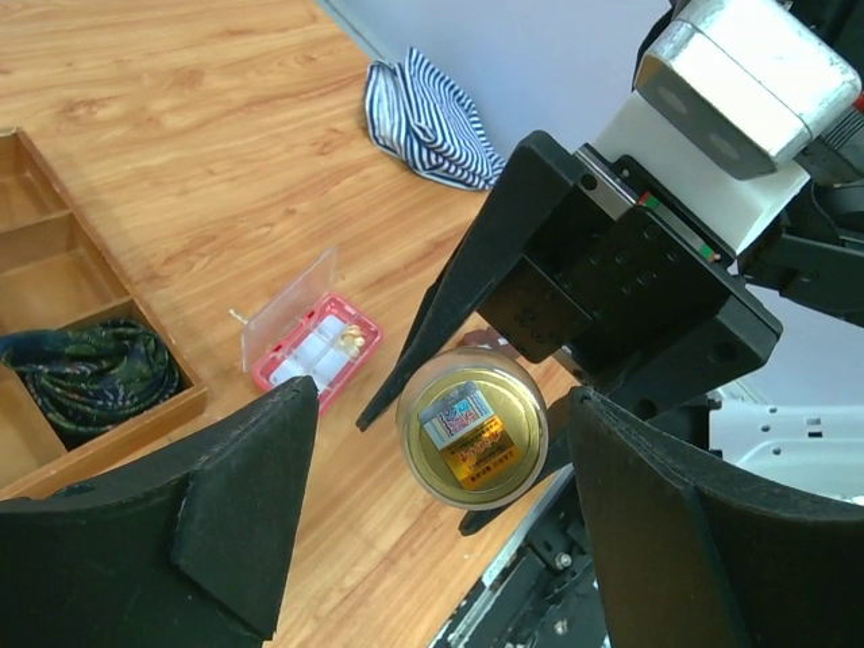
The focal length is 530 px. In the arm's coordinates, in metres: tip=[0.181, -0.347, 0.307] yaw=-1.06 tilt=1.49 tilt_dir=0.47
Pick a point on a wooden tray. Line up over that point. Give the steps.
Wooden tray: pixel (61, 277)
Where the gripper would land: (437, 394)
Error right in the image ≈ -0.203 m
Error up in the image ≈ 0.187 m
Image right, in the arm's axes = (cos(yaw), sin(yaw)) = (cos(-1.06), sin(-1.06)) = (0.489, -0.872)
Image up, in the arm's axes = (-sin(yaw), cos(yaw)) = (0.872, 0.489)
Move = error right * image right + error up * image up = -0.203 * (0.489, -0.872) + 0.187 * (0.872, 0.489) = (0.064, 0.268) m
Goal = tip + move = (0.181, -0.347) + (0.064, 0.268) = (0.245, -0.079) m
Length of the move = sqrt(0.064^2 + 0.268^2) = 0.276 m
Lined up before moving (within 0.02 m)? 0.276 >= 0.02, so no
